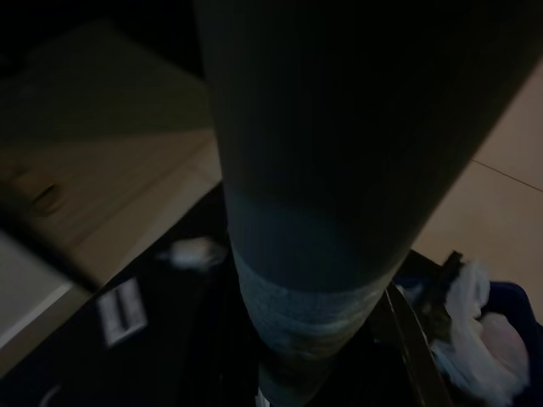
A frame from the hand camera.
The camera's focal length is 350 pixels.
Comparing the surface at (x=423, y=170) and the surface at (x=395, y=300), the smaller distance from the camera belongs to the surface at (x=423, y=170).
The distance from the camera to the surface at (x=271, y=38) is 3.9 cm.
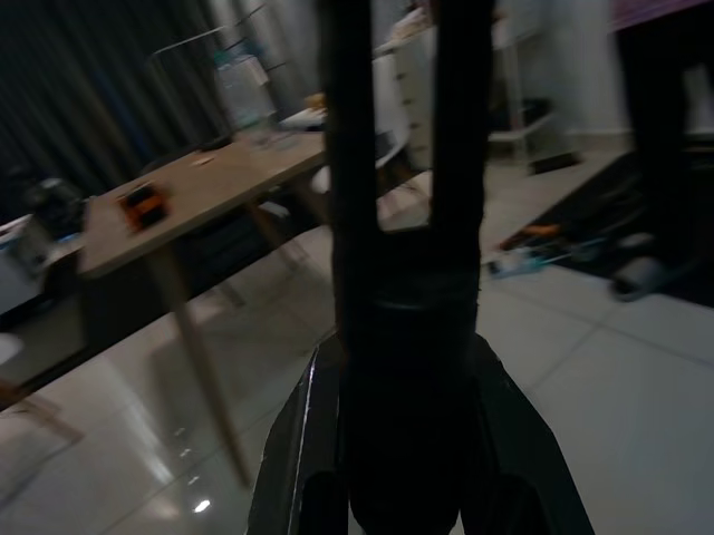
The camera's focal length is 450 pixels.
Comparing the surface at (x=152, y=243) and the surface at (x=538, y=440), the smaller distance from the camera belongs to the surface at (x=538, y=440).
The distance from the camera to the surface at (x=523, y=401) is 7.5 cm.
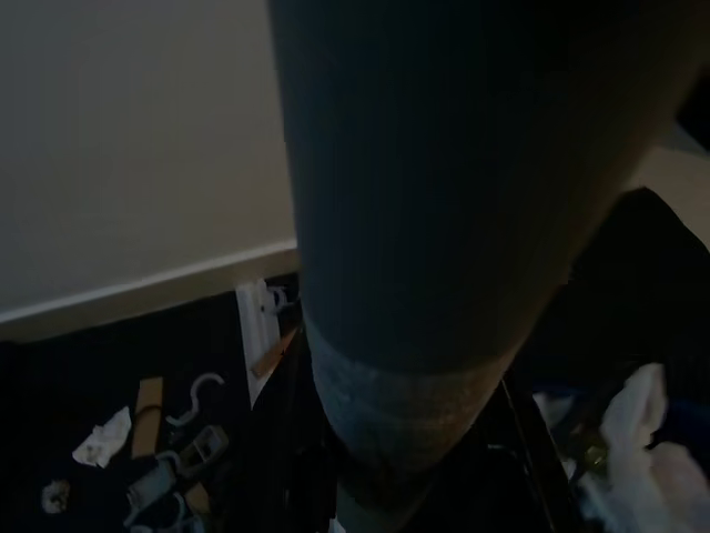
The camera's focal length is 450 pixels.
Comparing the surface at (x=216, y=506) and the surface at (x=355, y=491), the smaller distance from the camera belongs to the surface at (x=355, y=491).
The distance from the camera to the surface at (x=263, y=412) is 7.0 cm.
